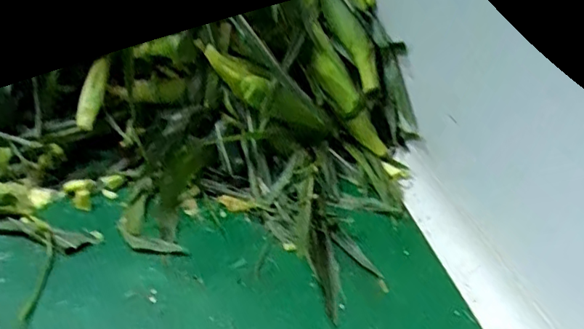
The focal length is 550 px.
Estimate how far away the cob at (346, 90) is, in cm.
98.5
